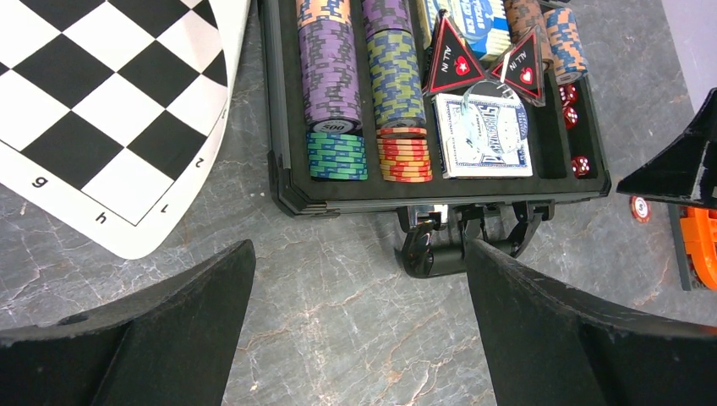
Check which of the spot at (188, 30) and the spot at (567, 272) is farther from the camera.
The spot at (567, 272).
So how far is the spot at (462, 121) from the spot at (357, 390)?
22.0 centimeters.
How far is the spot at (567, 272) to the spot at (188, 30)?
42.2 centimeters.
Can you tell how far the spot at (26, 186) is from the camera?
21.1 centimeters.
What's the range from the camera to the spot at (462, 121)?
28.6 centimeters.
